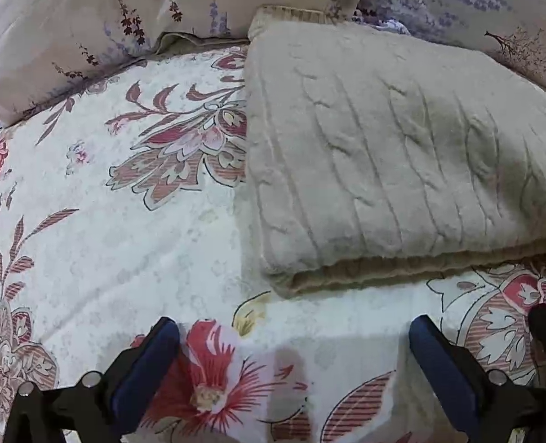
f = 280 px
[request] Give me the depth of the spot at pixel <295, 285>.
[reply] 3.9 inches
[request] depth from camera for the spot at pixel <230, 199>
[reply] 4.9 inches
[request] Distance between the spot at pixel <141, 250> and the spot at pixel <230, 199> please
[reply] 1.9 inches
[request] For this image, determine the depth of the spot at pixel <207, 92>.
[reply] 6.8 inches
[request] What's the 3D distance the spot at pixel <526, 345> to the spot at pixel <295, 285>?
[reply] 4.5 inches
[request] Is it more than 2 inches from the camera to the spot at pixel <224, 182>? Yes or no?
[reply] yes
[request] How far does the spot at pixel <141, 250> lie from the point of view of this shot?
[reply] 4.5 inches
[request] What's the distance between the spot at pixel <207, 92> and the spot at pixel <306, 186>?
[reply] 5.0 inches
